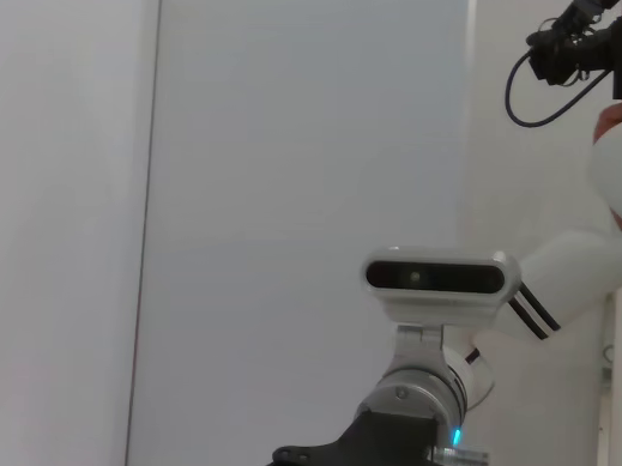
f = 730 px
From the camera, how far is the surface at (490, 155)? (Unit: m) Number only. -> 1.50
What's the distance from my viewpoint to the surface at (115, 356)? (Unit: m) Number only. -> 0.84
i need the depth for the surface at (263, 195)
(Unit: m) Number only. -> 0.86
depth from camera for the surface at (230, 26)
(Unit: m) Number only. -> 0.88
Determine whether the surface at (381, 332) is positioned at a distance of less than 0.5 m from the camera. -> no
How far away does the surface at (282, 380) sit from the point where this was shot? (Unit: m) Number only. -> 0.85
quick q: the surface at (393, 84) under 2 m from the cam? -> yes
